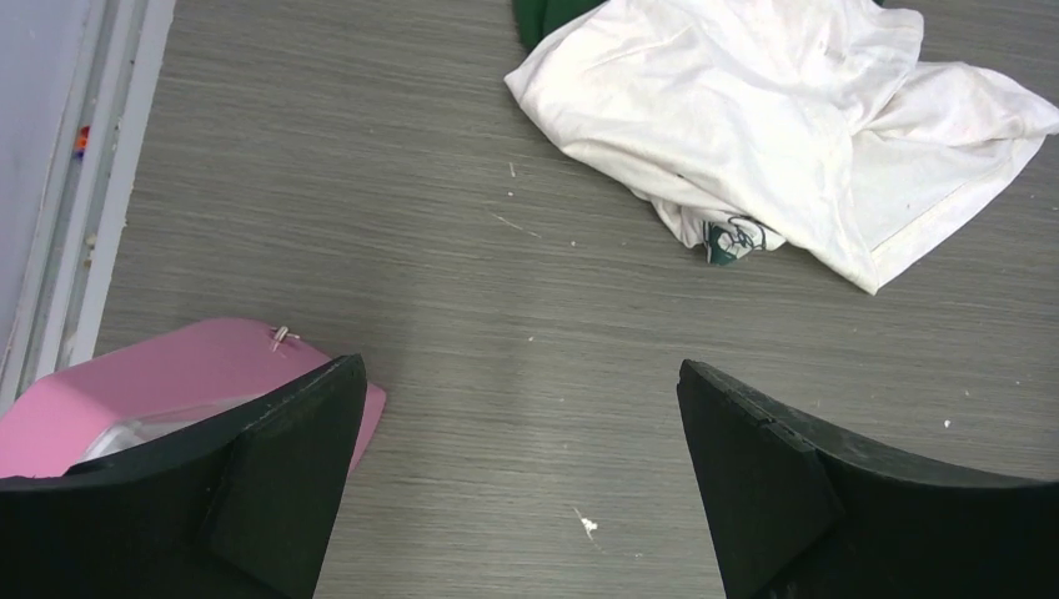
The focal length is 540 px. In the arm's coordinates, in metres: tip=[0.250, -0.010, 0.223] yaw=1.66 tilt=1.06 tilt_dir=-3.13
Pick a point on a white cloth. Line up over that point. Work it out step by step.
White cloth: at (762, 109)
Going straight down, the gripper lands at: (483, 387)
Error right in the image ≈ 0.180 m
Error up in the image ≈ 0.180 m
Image right, in the arm's axes = (cos(yaw), sin(yaw)) = (cos(1.66), sin(1.66)) = (-0.089, 0.996)
Image up, in the arm's axes = (-sin(yaw), cos(yaw)) = (-0.996, -0.089)
Move = error right × image right + error up × image up = 0.180 × (-0.089, 0.996) + 0.180 × (-0.996, -0.089) = (-0.195, 0.163) m
Goal = tip + move = (0.250, -0.010) + (-0.195, 0.163) = (0.055, 0.153) m
Length of the move = √((-0.195)² + 0.163²) = 0.254 m
Already lined up (within 0.02 m)? 0.254 ≥ 0.02, so no
